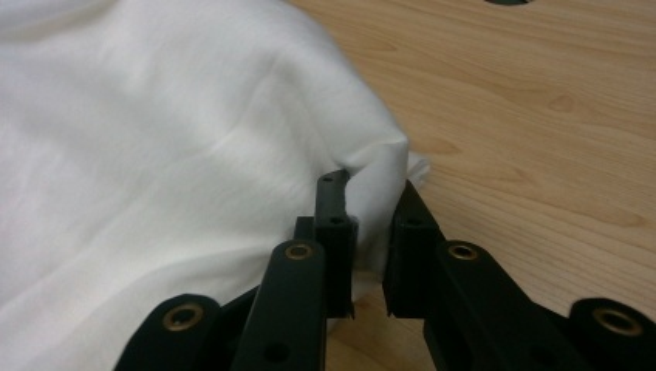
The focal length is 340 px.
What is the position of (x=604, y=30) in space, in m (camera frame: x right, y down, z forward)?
(0.180, -0.101, 0.218)

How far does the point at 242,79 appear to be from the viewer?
18.3cm

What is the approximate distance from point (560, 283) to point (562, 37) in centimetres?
16.9

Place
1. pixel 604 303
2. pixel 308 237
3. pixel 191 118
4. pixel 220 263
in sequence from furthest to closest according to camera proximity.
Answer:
pixel 191 118 → pixel 220 263 → pixel 308 237 → pixel 604 303

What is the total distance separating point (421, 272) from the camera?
0.08 meters

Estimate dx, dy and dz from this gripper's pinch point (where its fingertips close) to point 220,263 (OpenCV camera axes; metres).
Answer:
(-0.053, 0.026, 0.026)

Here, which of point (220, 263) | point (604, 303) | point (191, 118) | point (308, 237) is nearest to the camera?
point (604, 303)

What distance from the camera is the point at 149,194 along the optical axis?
0.18 metres

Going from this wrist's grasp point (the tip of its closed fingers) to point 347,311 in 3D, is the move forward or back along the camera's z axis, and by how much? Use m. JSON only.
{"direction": "back", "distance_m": 0.030}

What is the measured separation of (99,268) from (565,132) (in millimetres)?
242

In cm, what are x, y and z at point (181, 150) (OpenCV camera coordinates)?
(-8.1, -1.9, 18.6)

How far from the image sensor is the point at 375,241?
87mm

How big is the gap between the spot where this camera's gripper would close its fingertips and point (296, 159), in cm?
5.6

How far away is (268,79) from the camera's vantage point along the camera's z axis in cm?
17.5

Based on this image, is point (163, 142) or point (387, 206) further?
point (163, 142)

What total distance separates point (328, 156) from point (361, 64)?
11.5 centimetres

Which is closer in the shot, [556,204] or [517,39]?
[556,204]

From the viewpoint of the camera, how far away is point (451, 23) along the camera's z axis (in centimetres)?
23.7

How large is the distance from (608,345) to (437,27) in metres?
0.23

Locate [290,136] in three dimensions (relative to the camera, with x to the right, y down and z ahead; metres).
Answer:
(-0.018, -0.023, 0.164)

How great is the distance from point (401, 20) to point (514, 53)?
81 mm

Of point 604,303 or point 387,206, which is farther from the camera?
point 387,206

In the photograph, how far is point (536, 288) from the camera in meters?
0.14

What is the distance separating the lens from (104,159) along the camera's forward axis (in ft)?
0.62

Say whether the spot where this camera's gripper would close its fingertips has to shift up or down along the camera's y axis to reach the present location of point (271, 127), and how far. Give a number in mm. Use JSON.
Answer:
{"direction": "up", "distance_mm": 36}

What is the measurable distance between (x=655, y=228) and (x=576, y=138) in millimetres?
54

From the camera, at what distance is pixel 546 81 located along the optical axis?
199mm
